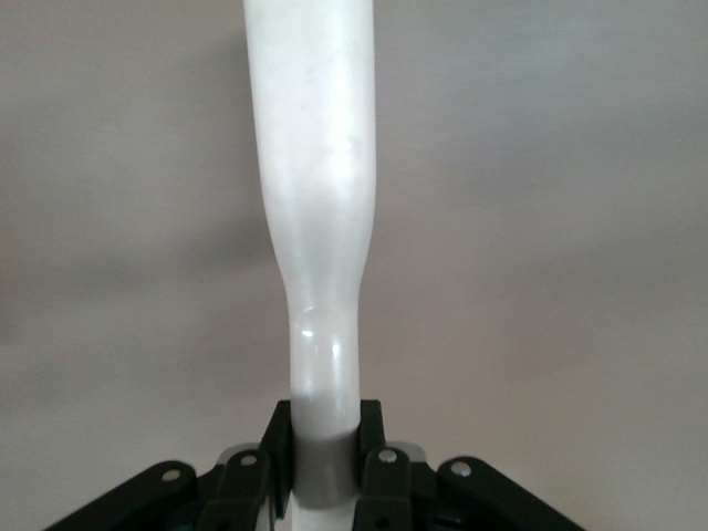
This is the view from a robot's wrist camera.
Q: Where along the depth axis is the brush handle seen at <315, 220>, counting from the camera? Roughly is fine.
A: approximately 0.14 m
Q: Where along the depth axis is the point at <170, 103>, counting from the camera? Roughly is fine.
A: approximately 0.29 m
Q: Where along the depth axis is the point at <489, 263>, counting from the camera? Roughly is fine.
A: approximately 0.32 m
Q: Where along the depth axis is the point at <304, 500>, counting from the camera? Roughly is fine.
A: approximately 0.14 m
